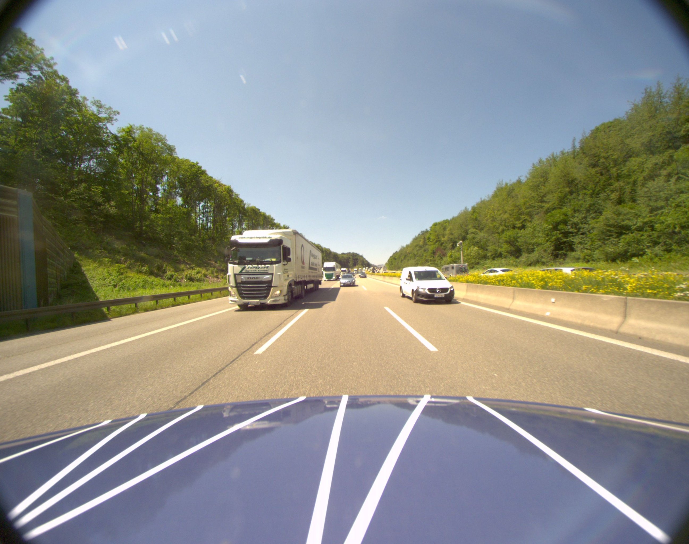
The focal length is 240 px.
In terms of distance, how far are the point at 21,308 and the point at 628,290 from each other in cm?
1858

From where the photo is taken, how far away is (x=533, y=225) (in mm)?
49552

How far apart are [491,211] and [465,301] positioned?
208 ft

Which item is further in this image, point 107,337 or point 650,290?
point 107,337

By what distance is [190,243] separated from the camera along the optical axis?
159 ft

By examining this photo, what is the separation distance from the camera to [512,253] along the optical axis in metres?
53.6

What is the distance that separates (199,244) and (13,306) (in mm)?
45485

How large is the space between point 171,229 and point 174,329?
51038mm

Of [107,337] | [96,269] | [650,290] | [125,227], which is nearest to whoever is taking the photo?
[650,290]

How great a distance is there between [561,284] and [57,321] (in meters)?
17.8

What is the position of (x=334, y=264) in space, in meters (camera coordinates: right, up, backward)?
(-2.41, 2.18, -50.87)

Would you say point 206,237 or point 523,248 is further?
point 206,237

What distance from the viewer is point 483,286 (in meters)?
10.9

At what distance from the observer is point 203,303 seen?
1568 cm

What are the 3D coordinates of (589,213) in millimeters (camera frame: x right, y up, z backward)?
(36771, 9199, -36507)

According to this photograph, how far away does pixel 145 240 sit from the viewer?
146ft

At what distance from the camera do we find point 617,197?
108ft

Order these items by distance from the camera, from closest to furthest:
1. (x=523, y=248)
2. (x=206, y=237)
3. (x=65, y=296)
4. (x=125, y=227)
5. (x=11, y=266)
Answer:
(x=11, y=266)
(x=65, y=296)
(x=125, y=227)
(x=523, y=248)
(x=206, y=237)

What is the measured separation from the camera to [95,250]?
87.7 ft

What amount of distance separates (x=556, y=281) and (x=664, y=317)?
3609mm

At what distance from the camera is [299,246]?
46.8 feet

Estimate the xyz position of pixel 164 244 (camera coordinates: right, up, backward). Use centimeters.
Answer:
(-3304, 553, -4405)

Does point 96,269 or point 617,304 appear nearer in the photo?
point 617,304
